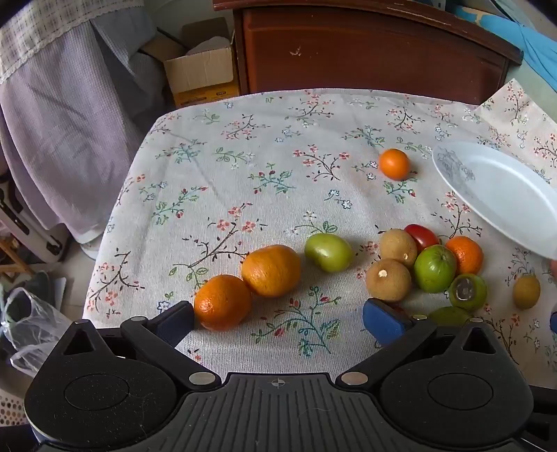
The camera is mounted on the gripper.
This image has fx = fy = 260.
Input: Is it more than 50 centimetres from the camera to the surface at x=422, y=59? Answer yes or no.
Output: no
Input: Is it more than 80 centimetres from the camera to the surface at x=206, y=85? Answer yes or no.
Output: no
Input: Is it more than 20 centimetres from the camera to the surface at x=318, y=46? Answer yes or no.
Output: yes
Input: Is it more than 60 centimetres from the camera to the surface at x=266, y=34? Answer yes or no.
Output: no
Input: Is it more than 22 centimetres from the camera to the surface at x=307, y=103? Answer yes or no.
Output: yes
